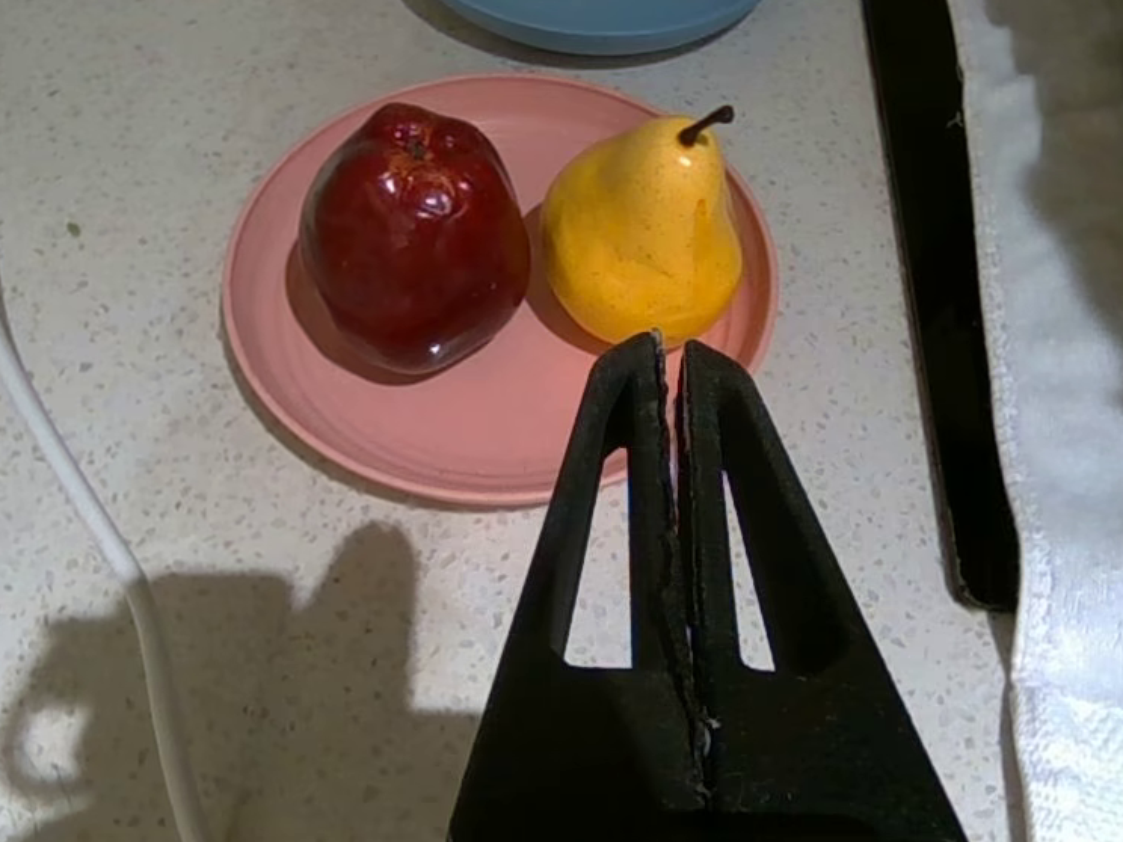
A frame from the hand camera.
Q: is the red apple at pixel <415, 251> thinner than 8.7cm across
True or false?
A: True.
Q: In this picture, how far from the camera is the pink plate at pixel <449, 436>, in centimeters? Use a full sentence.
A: In this image, the depth of the pink plate at pixel <449, 436> is roughly 33.2cm.
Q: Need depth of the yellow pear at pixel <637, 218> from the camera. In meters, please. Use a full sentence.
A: Along the camera's viewing axis, the yellow pear at pixel <637, 218> is 0.307m out.
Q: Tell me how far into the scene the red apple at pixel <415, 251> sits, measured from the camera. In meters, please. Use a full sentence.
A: The red apple at pixel <415, 251> has a depth from the camera of 0.288m.
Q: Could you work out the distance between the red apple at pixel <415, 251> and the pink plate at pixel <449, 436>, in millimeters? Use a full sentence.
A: The estimated distance from the pink plate at pixel <449, 436> to the red apple at pixel <415, 251> is 70mm.
